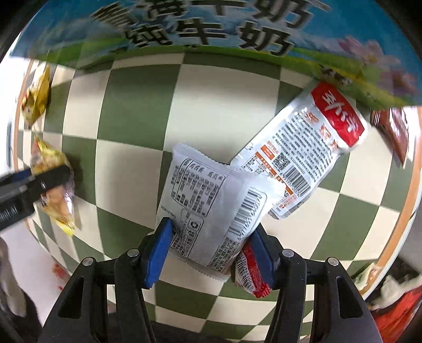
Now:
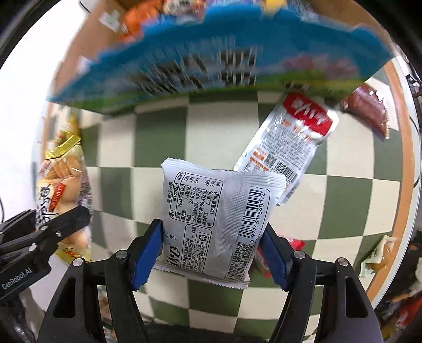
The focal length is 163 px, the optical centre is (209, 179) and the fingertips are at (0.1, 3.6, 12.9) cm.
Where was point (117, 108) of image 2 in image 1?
[91, 61]
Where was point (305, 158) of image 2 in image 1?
[324, 169]
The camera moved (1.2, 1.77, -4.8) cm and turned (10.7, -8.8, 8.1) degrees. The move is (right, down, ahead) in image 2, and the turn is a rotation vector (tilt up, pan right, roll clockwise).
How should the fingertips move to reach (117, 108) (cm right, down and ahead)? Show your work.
In image 1: (91, 61)
Lens distortion: too large to triangulate
Depth: about 18.5 cm
Right of the camera: about -12.9 cm
Down from the camera: about -10.0 cm
From the fingertips = (right, down, depth) - fingertips = (-12.9, -10.0, 18.5) - (0.1, 3.6, 12.9) = (-13.0, -13.6, 5.6) cm
Is that point where the fingertips would close? no
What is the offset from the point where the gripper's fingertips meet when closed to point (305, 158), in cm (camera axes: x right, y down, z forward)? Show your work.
In image 1: (324, 169)
Lens distortion: too large to triangulate
Depth: about 14.2 cm
Right of the camera: about 9.5 cm
Down from the camera: about -2.1 cm
From the fingertips = (right, down, depth) - fingertips = (9.5, -2.1, 14.2) - (0.1, 3.6, 12.9) = (9.4, -5.7, 1.3) cm
Is that point where the fingertips would close? no
